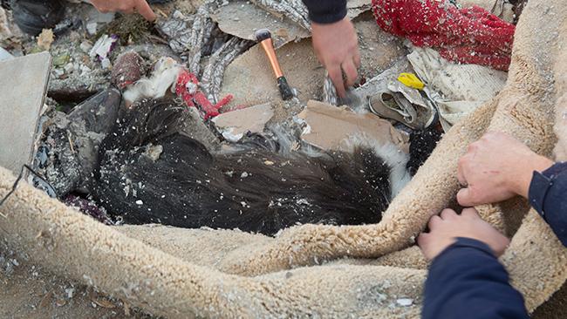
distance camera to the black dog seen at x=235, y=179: 6 feet
